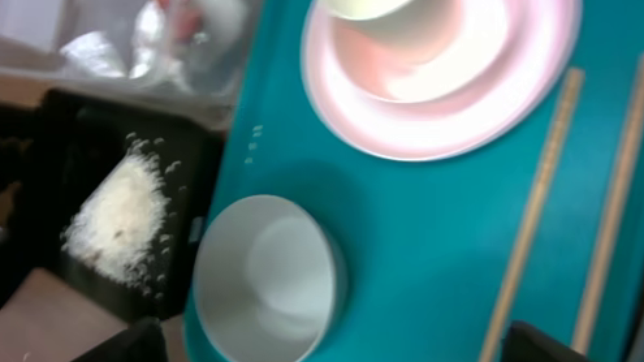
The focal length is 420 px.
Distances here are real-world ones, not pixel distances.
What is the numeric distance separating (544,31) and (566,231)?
0.121 metres

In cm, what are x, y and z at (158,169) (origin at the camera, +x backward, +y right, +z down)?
(-43.0, -16.5, -1.1)

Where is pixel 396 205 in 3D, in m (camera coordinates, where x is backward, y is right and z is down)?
(-0.301, 0.053, 0.017)

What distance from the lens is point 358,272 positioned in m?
0.307

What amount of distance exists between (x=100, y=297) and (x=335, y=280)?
1.000 ft

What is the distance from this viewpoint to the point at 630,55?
0.797 ft

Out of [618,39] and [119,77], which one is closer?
[618,39]

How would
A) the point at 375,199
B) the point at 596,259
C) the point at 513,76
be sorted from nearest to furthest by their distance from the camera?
1. the point at 596,259
2. the point at 513,76
3. the point at 375,199

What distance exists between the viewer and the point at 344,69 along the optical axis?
0.920 feet

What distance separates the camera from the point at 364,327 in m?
0.299

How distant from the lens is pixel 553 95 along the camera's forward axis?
0.260 meters

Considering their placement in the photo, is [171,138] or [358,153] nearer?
[358,153]

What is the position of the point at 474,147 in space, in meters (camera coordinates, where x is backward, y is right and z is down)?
(-0.261, 0.095, -0.021)

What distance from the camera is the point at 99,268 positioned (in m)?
0.452

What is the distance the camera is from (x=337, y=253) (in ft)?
0.982

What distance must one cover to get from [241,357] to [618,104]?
11.73 inches

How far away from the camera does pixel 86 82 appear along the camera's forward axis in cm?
39.1

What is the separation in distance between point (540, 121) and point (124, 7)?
467mm

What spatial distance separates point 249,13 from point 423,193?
0.745 ft

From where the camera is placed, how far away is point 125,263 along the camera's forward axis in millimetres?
433

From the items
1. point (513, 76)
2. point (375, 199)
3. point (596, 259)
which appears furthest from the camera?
point (375, 199)

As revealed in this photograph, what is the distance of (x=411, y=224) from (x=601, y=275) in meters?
0.116

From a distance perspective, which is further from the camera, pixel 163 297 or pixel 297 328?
pixel 163 297
